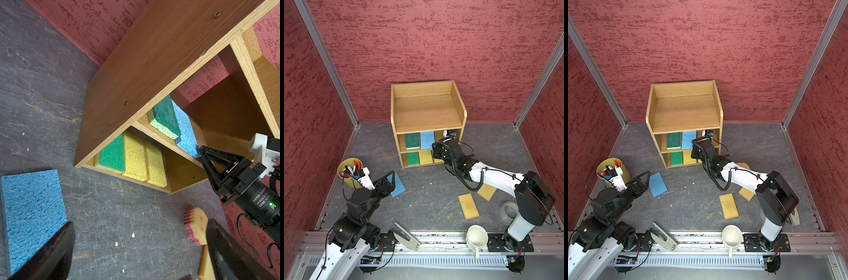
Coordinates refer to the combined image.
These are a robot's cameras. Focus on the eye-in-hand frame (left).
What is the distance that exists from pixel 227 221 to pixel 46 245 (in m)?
0.94

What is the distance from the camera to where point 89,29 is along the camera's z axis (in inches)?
20.15

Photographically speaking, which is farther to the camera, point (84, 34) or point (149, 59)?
point (84, 34)

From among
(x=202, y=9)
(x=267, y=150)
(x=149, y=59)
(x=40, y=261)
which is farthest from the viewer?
(x=267, y=150)

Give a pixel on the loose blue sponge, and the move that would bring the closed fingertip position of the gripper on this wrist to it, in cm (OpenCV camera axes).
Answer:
(32, 218), offset (-15.3, 5.4, 13.2)

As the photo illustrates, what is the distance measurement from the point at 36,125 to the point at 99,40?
0.38 m

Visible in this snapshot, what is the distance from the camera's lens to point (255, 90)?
0.667 feet

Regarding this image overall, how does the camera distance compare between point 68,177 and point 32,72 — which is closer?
point 68,177

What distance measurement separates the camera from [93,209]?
0.31 metres

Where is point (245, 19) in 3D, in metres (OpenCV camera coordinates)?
(0.096, -0.103, 0.143)

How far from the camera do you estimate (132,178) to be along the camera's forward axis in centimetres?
40.0

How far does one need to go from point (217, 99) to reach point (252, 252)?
659 mm

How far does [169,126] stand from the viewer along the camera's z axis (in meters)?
0.28

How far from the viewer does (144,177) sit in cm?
41.2

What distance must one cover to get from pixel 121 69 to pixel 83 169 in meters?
0.21

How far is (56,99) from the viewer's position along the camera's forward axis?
0.37 meters

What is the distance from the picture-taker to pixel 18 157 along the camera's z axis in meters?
0.26

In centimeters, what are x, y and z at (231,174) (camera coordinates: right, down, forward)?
(15.9, 5.6, 27.4)
